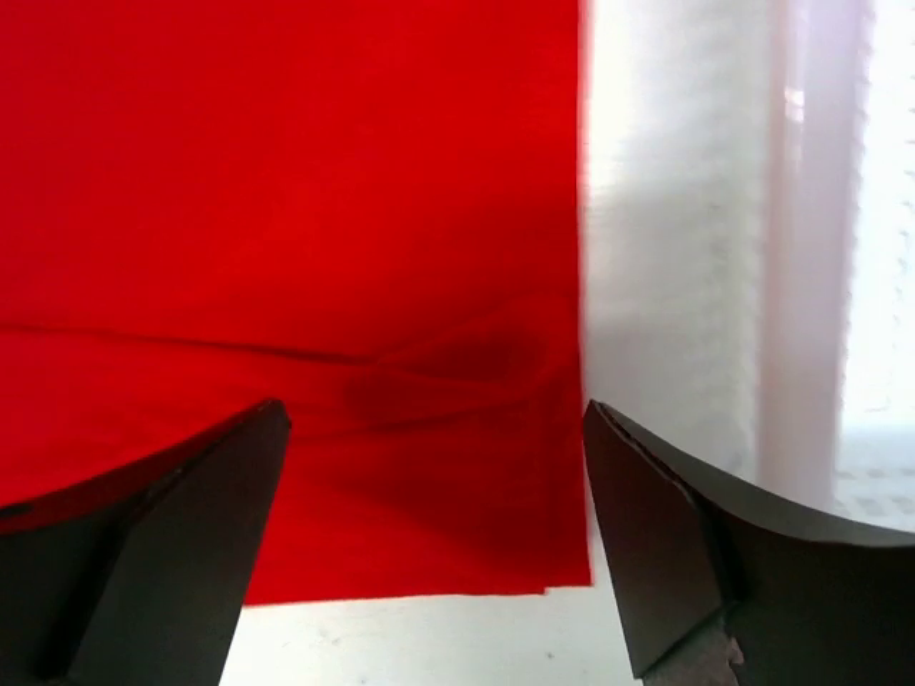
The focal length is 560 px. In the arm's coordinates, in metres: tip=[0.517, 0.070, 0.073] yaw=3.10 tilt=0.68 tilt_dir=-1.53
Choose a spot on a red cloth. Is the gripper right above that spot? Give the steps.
Red cloth: at (303, 203)
Where the gripper would land: (451, 363)
Offset right in the image ≈ -0.051 m
Offset up in the image ≈ 0.056 m
Image right, in the arm's axes = (cos(yaw), sin(yaw)) = (cos(3.10), sin(3.10)) = (-0.999, 0.042)
Image up, in the arm's axes = (-sin(yaw), cos(yaw)) = (-0.042, -0.999)
Move = offset right × image right + offset up × image up = -0.051 × (-0.999, 0.042) + 0.056 × (-0.042, -0.999) = (0.049, -0.058) m
Goal = tip + move = (0.517, 0.070) + (0.049, -0.058) = (0.566, 0.012) m
Length of the move = √(0.049² + (-0.058)²) = 0.076 m
Lined up (within 0.02 m)? 0.076 ≥ 0.02, so no
